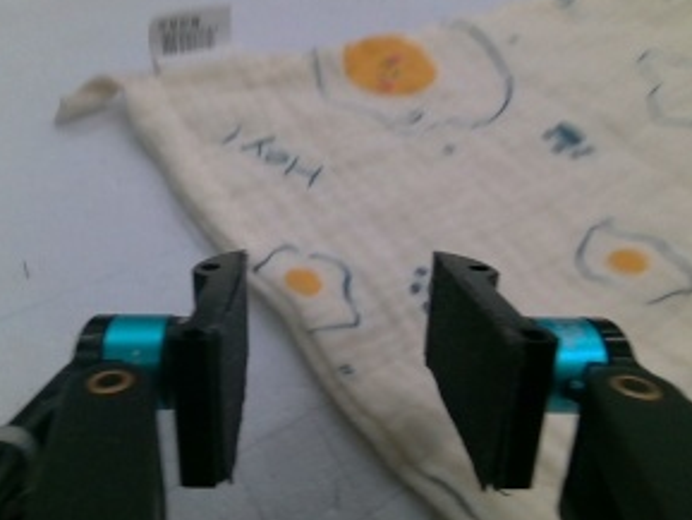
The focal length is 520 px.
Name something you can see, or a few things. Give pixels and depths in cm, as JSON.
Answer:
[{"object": "small white label", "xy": [190, 29], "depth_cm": 20.6}]

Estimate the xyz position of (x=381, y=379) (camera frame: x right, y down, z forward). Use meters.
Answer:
(0.008, 0.029, 0.127)

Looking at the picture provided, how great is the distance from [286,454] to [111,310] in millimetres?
57

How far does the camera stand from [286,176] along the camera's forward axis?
0.536 feet

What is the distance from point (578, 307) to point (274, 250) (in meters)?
0.085

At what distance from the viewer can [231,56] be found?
0.653 ft

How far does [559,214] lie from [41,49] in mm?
194

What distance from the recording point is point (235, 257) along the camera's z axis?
0.096 m

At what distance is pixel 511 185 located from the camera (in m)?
0.175

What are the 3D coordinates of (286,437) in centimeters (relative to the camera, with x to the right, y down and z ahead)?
(-1.4, 4.0, 11.4)

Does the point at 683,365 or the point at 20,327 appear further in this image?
the point at 683,365

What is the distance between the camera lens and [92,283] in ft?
0.427

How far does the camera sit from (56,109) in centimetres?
16.9

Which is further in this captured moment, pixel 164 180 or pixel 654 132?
pixel 654 132

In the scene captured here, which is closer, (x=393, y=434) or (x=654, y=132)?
(x=393, y=434)

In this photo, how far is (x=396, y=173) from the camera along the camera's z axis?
0.171 m

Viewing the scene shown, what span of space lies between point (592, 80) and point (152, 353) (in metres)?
0.211

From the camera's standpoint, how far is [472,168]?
0.178 metres
